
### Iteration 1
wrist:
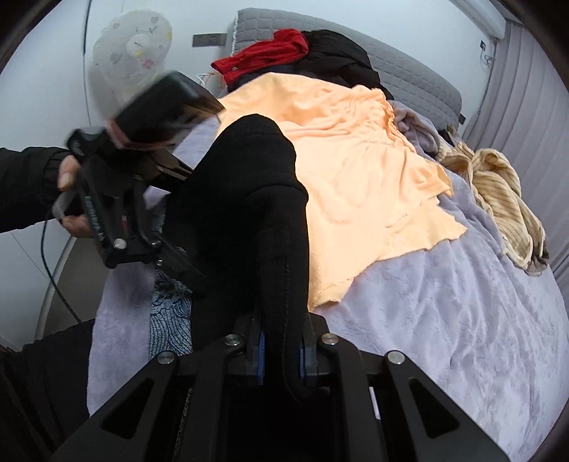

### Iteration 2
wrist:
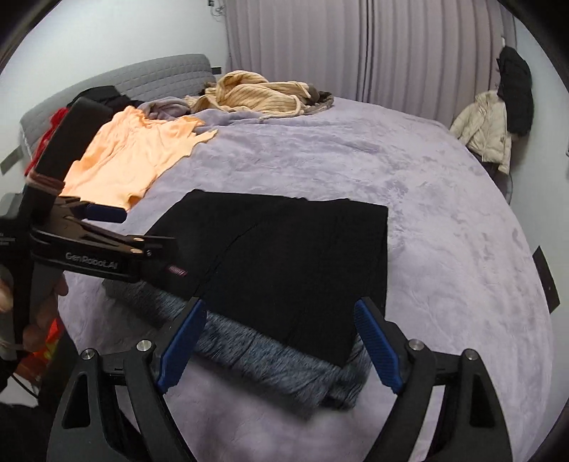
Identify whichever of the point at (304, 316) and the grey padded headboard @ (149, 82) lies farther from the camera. grey padded headboard @ (149, 82)
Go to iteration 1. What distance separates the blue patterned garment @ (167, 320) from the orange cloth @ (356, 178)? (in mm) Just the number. 384
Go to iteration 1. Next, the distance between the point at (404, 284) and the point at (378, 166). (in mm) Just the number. 293
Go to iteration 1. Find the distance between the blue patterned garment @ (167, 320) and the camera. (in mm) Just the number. 167
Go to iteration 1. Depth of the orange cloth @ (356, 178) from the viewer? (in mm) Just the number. 389
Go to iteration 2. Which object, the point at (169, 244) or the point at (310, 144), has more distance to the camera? point at (310, 144)
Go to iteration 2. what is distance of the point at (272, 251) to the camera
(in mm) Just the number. 192
